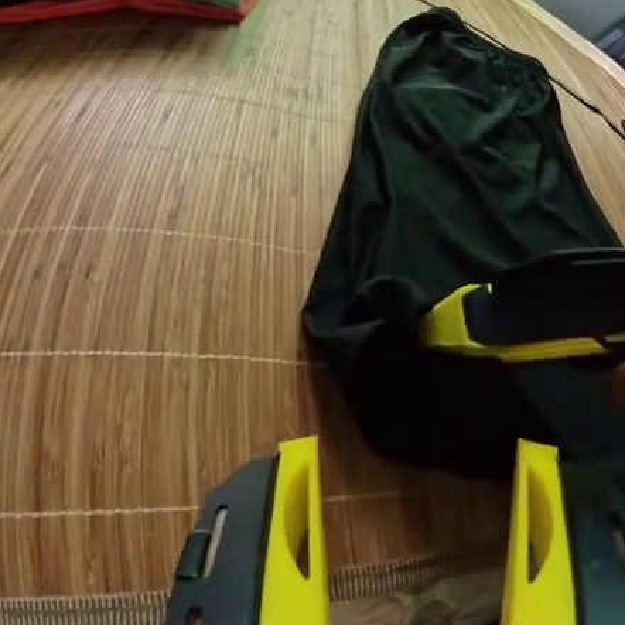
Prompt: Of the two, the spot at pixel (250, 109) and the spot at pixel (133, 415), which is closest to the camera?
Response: spot at pixel (133, 415)

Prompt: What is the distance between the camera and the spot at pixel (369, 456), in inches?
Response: 7.5

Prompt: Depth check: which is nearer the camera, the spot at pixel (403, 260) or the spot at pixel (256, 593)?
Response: spot at pixel (256, 593)

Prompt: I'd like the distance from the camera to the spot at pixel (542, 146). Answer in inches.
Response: 16.4

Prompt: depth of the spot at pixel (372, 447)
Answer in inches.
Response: 7.6

